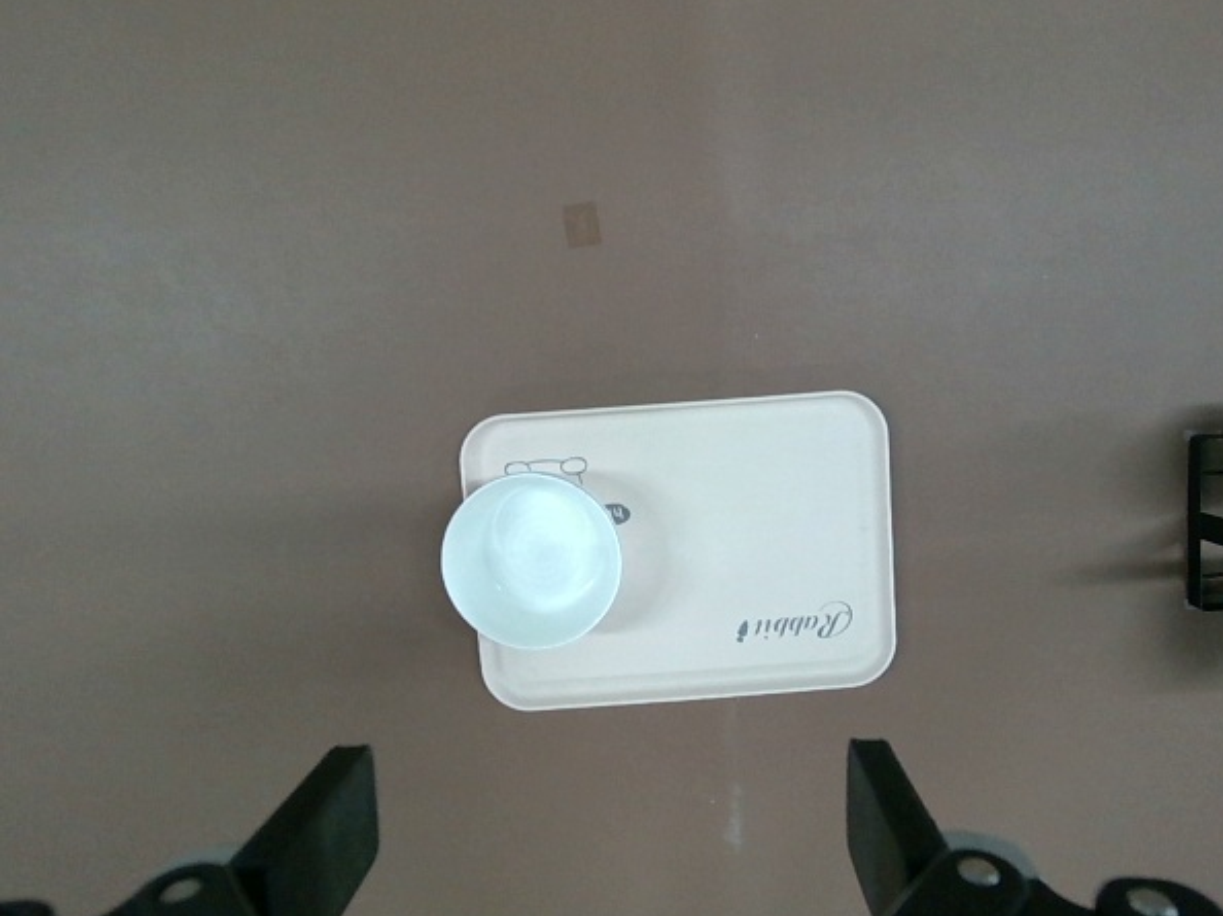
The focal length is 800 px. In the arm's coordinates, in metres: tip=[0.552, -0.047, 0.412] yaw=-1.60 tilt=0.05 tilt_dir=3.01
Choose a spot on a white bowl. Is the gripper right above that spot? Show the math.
White bowl: pixel (532, 558)
Spot straight below the gripper: (654, 465)
Gap right in the image ≈ -0.088 m
Gap up in the image ≈ -0.064 m
Image right, in the arm's axes = (cos(yaw), sin(yaw)) = (cos(-1.60), sin(-1.60)) = (-0.029, -1.000)
Image up, in the arm's axes = (-sin(yaw), cos(yaw)) = (1.000, -0.029)
Move = gap right · image right + gap up · image up = -0.088 · (-0.029, -1.000) + (-0.064) · (1.000, -0.029) = (-0.061, 0.090) m
Goal = tip + move = (0.552, -0.047) + (-0.061, 0.090) = (0.491, 0.043) m
Distance to move = √((-0.061)² + 0.090²) = 0.109 m
Lined up (within 0.02 m)? 0.109 ≥ 0.02, so no
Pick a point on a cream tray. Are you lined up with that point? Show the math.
Cream tray: pixel (781, 509)
Spot straight below the gripper: (654, 465)
Gap right in the image ≈ 0.092 m
Gap up in the image ≈ -0.034 m
Image right, in the arm's axes = (cos(yaw), sin(yaw)) = (cos(-1.60), sin(-1.60)) = (-0.029, -1.000)
Image up, in the arm's axes = (-sin(yaw), cos(yaw)) = (1.000, -0.029)
Move = gap right · image right + gap up · image up = 0.092 · (-0.029, -1.000) + (-0.034) · (1.000, -0.029) = (-0.037, -0.091) m
Goal = tip + move = (0.552, -0.047) + (-0.037, -0.091) = (0.515, -0.138) m
Distance to move = √((-0.037)² + (-0.091)²) = 0.098 m
Lined up (within 0.02 m)? 0.098 ≥ 0.02, so no
